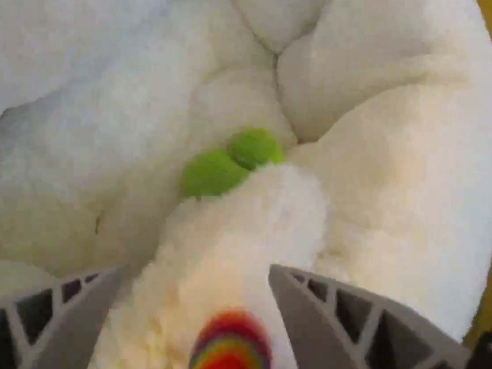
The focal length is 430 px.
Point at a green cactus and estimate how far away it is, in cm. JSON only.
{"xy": [232, 168], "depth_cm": 27.0}
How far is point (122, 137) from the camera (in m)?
0.306
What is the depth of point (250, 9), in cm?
38.5
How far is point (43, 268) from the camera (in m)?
0.277
